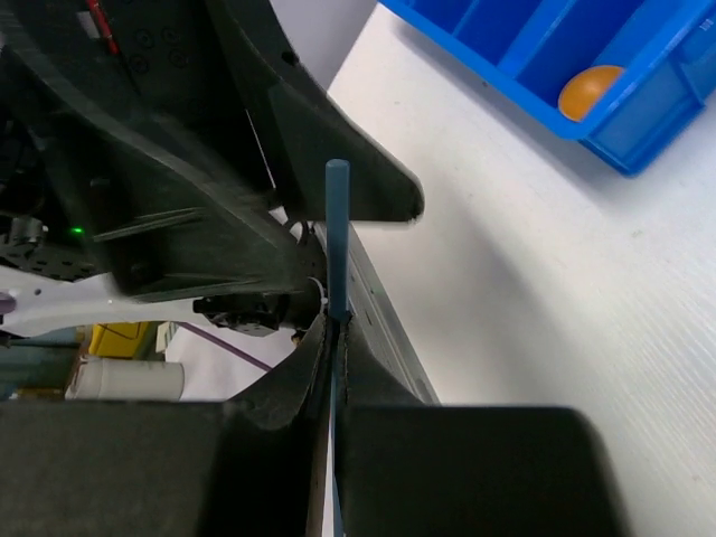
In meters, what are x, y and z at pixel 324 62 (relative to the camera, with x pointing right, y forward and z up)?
(-0.048, 0.622, 0.304)

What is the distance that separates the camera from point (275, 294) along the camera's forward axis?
1.483 ft

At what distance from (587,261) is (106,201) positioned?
0.289 m

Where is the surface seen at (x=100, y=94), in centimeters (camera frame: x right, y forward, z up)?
(-7.3, 12.2, 5.1)

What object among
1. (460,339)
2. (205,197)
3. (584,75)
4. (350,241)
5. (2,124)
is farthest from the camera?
(350,241)

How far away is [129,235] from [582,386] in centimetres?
28.2

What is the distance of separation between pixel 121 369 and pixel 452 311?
0.723m

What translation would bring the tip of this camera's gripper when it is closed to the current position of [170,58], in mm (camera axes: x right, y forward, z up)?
(-62, 8, 95)

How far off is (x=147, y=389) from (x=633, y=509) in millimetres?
840

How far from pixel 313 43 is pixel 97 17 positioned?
0.521 m

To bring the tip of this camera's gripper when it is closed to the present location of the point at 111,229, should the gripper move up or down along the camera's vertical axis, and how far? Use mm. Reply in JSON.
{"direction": "up", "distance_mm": 31}

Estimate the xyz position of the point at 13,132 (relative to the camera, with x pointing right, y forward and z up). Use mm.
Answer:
(-148, 186, 61)

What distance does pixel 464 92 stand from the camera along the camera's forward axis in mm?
415

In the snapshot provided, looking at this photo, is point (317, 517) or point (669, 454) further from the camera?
point (669, 454)

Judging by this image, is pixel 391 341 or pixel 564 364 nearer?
pixel 564 364

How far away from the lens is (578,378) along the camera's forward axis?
11.53 inches

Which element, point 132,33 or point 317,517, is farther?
point 132,33

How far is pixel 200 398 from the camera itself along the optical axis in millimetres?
822

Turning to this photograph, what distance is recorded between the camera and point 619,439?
268 millimetres

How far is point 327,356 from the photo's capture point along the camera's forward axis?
105 mm

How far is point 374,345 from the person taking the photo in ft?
1.520

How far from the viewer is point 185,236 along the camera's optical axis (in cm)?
13.5

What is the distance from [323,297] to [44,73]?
0.395 meters

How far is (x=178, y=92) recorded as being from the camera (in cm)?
16.0

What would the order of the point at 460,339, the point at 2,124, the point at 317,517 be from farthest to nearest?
the point at 460,339, the point at 2,124, the point at 317,517

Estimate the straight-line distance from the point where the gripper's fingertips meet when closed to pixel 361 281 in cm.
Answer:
34.7

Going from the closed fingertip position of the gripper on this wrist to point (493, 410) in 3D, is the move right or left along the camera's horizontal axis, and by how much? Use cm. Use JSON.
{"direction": "right", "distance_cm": 1.7}
